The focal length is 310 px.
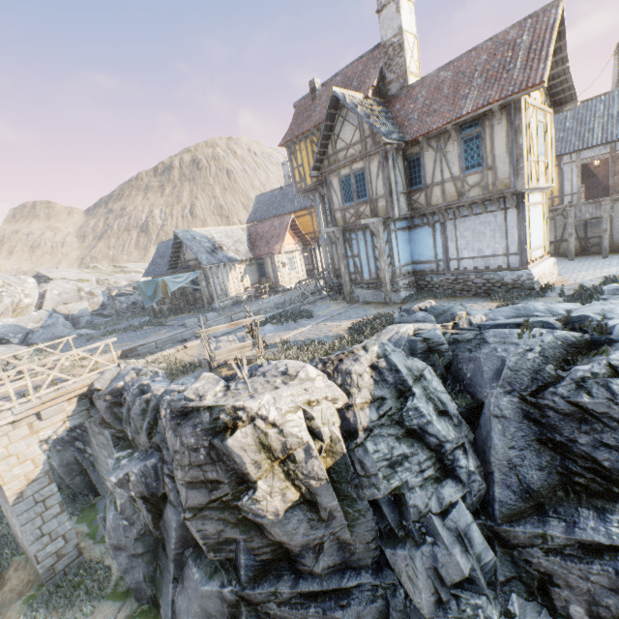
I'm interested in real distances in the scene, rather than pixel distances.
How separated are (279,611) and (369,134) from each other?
1658 centimetres

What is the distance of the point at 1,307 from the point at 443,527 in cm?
3225

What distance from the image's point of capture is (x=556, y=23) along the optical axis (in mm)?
10281

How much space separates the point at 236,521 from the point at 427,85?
18186 mm

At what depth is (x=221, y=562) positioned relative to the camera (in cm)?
802

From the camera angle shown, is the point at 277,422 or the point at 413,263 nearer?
the point at 277,422

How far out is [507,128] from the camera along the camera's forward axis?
10945mm

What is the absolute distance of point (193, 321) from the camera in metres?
17.9

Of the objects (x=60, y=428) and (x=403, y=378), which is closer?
(x=403, y=378)

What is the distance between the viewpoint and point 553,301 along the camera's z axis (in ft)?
35.8

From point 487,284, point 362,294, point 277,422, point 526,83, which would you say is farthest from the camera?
point 362,294

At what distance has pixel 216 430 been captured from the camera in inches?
281

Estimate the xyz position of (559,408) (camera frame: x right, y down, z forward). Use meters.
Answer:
(5.76, 2.28, 7.13)

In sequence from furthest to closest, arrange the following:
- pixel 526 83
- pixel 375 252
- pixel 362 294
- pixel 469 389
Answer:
pixel 362 294 → pixel 375 252 → pixel 526 83 → pixel 469 389

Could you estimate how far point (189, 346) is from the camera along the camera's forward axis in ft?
45.5

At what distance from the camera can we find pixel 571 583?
249 inches

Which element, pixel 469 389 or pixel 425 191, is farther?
pixel 425 191

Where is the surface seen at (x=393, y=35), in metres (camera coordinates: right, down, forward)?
(4.03, -13.20, 14.90)

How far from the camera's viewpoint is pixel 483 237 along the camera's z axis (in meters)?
13.0

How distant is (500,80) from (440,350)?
390 inches

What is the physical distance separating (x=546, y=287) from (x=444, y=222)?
4.84 metres

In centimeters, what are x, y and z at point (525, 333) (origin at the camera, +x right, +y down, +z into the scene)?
(565, 62, 809)

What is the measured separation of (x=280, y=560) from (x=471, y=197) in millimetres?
13670
